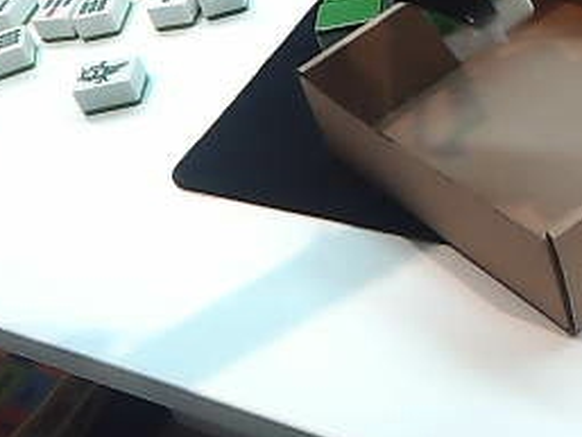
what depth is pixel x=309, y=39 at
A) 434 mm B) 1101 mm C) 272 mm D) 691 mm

D

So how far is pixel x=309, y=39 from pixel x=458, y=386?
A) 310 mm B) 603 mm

A

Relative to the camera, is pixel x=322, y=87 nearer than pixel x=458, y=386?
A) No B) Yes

A

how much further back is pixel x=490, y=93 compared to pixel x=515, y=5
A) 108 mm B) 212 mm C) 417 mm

A

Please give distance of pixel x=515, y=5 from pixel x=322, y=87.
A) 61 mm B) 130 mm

B

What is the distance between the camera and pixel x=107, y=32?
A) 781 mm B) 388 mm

A

